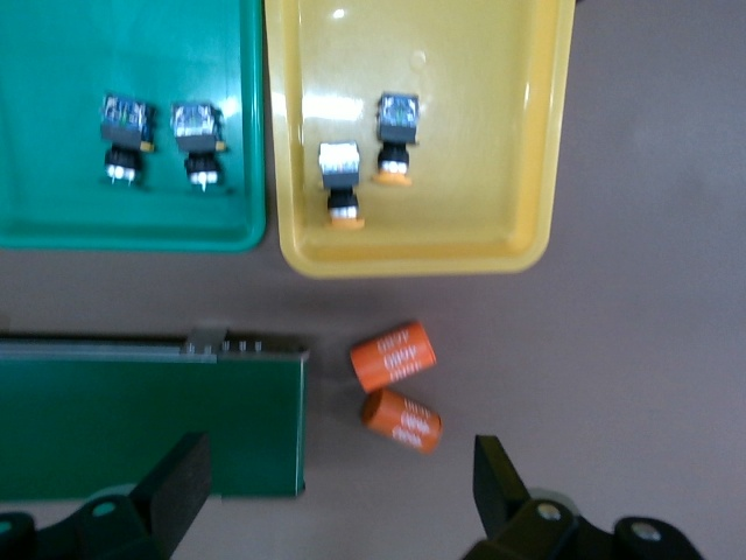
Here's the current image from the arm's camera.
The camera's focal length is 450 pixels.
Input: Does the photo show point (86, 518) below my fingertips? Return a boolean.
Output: True.
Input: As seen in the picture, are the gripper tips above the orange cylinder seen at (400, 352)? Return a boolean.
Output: False.
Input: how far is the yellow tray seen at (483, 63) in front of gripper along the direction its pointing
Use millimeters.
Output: Only counting the approach direction, the yellow tray seen at (483, 63) is forward of the fingertip plane by 284 mm.
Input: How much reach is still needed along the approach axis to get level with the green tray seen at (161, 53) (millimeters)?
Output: Projected onto the approach axis, the distance from the fingertips to the green tray seen at (161, 53) comes to 257 mm.
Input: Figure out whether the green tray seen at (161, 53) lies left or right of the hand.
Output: The side of the gripper that the green tray seen at (161, 53) is on is the left.
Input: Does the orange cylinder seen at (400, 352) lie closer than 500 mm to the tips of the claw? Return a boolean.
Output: True
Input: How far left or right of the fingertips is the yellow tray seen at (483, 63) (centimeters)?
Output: The off-center distance of the yellow tray seen at (483, 63) from the gripper centerline is 11.4 cm to the right.
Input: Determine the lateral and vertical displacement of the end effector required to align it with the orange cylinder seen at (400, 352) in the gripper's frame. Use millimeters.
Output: To line the gripper up with the orange cylinder seen at (400, 352) in its own frame, it should move 39 mm to the right and 48 mm down.
